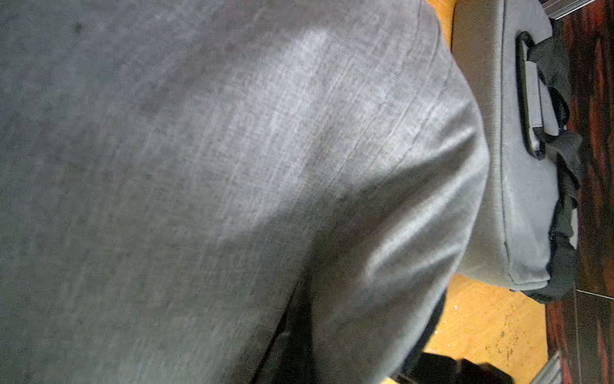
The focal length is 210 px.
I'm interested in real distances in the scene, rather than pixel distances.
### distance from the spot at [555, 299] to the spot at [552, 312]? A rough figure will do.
Looks like 26 centimetres.

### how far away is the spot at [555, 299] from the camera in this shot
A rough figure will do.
About 33 centimetres from the camera.

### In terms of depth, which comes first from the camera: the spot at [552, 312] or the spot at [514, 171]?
Should be the spot at [514, 171].

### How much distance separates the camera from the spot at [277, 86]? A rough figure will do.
Around 6 centimetres.

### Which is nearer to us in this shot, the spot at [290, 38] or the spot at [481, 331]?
The spot at [290, 38], it seems.

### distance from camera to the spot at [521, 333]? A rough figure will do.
It's 43 centimetres away.

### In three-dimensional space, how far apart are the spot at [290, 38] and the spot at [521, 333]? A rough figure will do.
Roughly 64 centimetres in a straight line.

